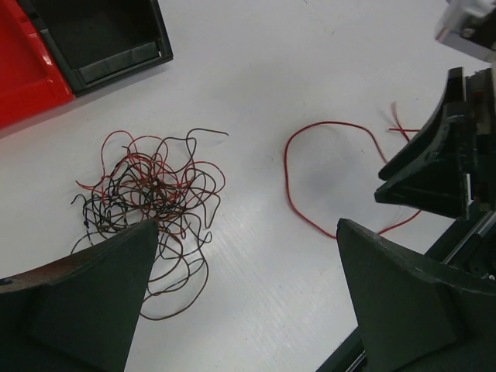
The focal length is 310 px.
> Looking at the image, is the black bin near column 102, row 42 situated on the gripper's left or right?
Left.
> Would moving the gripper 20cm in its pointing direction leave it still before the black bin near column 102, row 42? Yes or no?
yes
